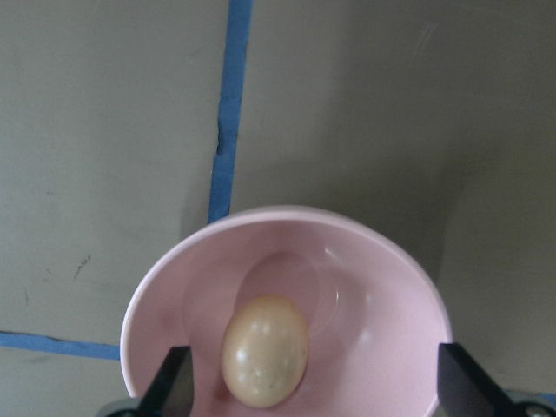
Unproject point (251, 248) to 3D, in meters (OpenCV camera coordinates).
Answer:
(-0.015, 0.020, 0.196)

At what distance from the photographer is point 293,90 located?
18.5cm

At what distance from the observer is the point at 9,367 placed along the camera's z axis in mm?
232

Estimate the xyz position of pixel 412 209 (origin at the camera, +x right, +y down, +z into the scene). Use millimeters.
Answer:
(66, 1, 203)

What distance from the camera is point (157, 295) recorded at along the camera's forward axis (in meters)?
0.171

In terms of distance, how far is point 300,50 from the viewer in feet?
0.590

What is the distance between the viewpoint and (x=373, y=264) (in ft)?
0.579

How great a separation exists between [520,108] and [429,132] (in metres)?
0.043

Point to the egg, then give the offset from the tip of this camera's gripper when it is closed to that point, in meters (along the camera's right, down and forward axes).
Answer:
[265, 350], offset (-0.020, 0.010, 0.033)

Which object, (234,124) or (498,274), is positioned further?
(498,274)

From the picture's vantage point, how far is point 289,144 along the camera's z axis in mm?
192

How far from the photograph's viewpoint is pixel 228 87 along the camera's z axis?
0.184m

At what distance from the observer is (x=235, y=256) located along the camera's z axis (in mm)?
197

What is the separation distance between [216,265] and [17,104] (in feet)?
0.393

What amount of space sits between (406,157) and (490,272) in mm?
80

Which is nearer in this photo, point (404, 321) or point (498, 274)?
point (404, 321)

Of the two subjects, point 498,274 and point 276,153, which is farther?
point 498,274

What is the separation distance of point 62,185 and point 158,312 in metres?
0.082
